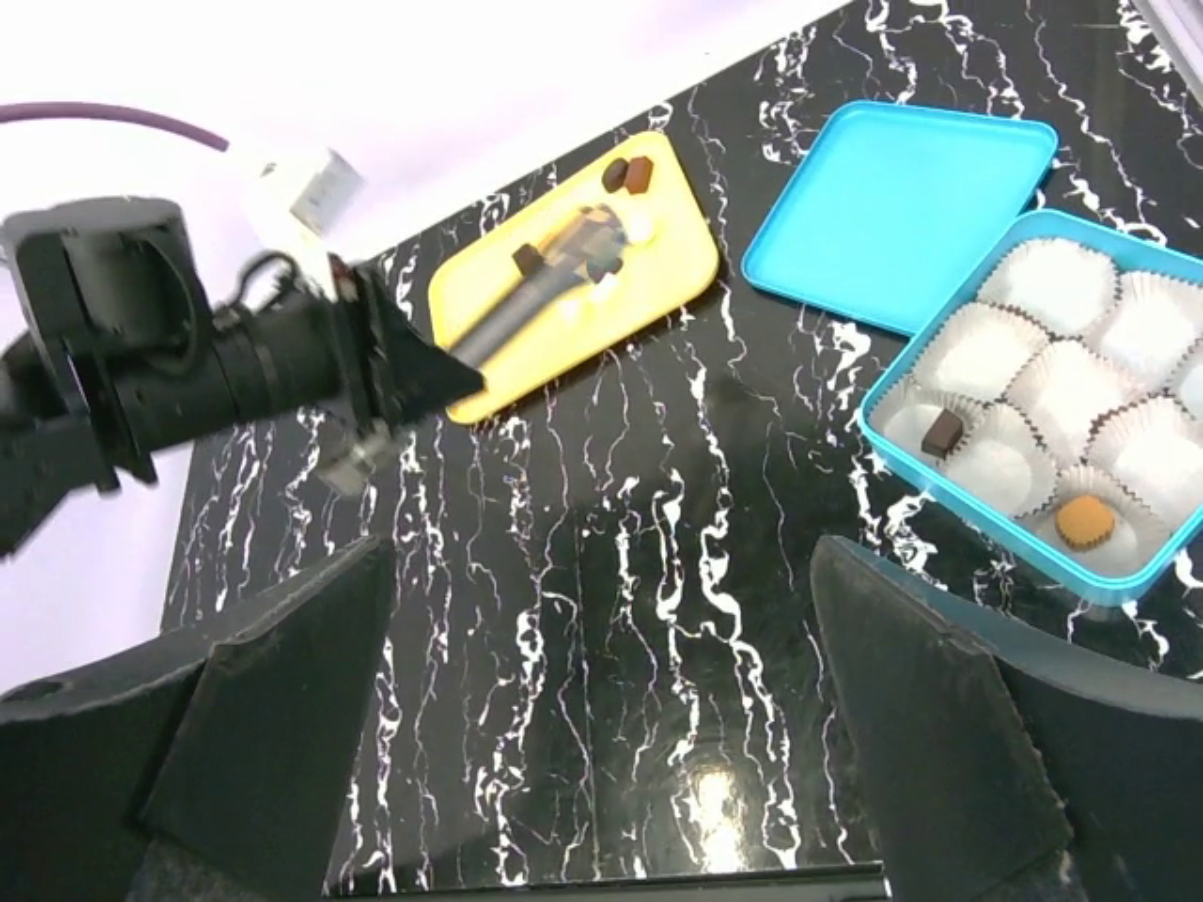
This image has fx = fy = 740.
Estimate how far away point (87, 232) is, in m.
0.30
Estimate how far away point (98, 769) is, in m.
0.06
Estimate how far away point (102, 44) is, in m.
0.69
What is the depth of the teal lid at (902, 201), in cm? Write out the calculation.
True size ≈ 18.9 cm
Edge pixels: (834, 311), (957, 113)
Apparent size = √((957 − 834)² + (311 − 113)²) = 233 px
Depth = focal length × true size ÷ apparent size = 740 × 18.9 ÷ 233 = 60.0 cm
